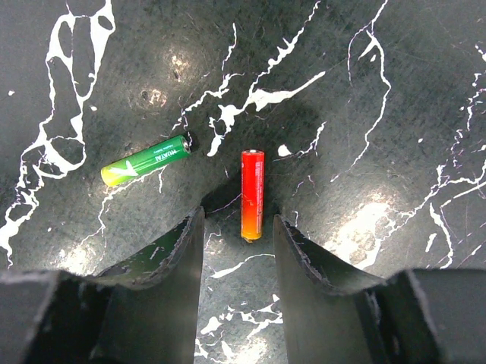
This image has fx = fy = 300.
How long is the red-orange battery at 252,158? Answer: 4.5 cm end to end.
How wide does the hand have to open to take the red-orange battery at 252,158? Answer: The red-orange battery at 252,158: about 1.0 cm.
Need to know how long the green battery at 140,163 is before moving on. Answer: Best guess, 4.4 cm.
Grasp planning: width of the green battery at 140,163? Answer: It measures about 1.0 cm.
